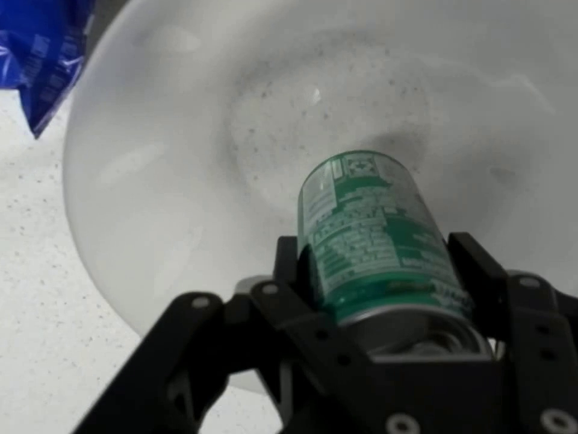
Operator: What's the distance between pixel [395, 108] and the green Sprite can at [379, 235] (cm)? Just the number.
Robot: 10.7
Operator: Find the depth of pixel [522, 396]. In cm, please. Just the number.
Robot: 7.4
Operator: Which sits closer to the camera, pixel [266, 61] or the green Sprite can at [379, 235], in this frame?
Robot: green Sprite can at [379, 235]
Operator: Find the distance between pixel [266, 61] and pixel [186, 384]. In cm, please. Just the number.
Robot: 15.8
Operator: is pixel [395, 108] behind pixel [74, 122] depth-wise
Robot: yes
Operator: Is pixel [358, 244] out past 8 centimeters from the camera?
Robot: yes
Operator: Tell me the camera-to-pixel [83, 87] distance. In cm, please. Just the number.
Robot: 12.8
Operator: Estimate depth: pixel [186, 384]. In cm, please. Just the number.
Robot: 9.8
